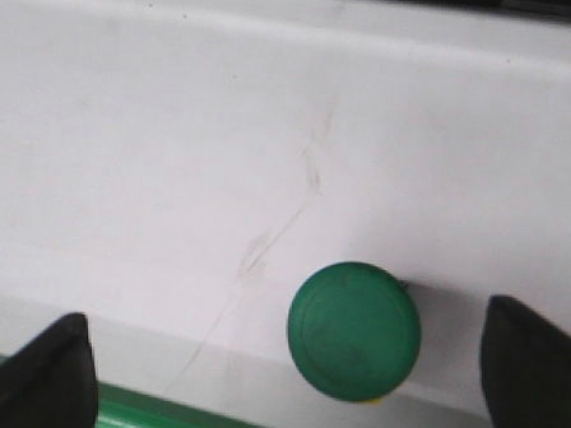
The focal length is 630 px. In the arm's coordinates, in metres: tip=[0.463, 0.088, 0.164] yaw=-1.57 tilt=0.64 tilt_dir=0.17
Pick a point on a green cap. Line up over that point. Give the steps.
Green cap: pixel (356, 330)
Where the gripper would land: (325, 353)
Offset right in the picture ~ 0.009 m
Offset up in the picture ~ 0.007 m
Picture right, in the arm's axes = (cos(yaw), sin(yaw)) = (cos(-1.57), sin(-1.57)) = (0.001, -1.000)
Picture up, in the arm's axes = (-sin(yaw), cos(yaw)) = (1.000, 0.001)
Move = offset right * picture right + offset up * picture up = 0.009 * (0.001, -1.000) + 0.007 * (1.000, 0.001) = (0.007, -0.009) m
Target = tip + move = (0.463, 0.088) + (0.007, -0.009) = (0.470, 0.079) m
Length of the move = sqrt(0.007**2 + (-0.009)**2) = 0.011 m
Lined up before the move (within 0.02 m)? 0.011 < 0.02, so yes
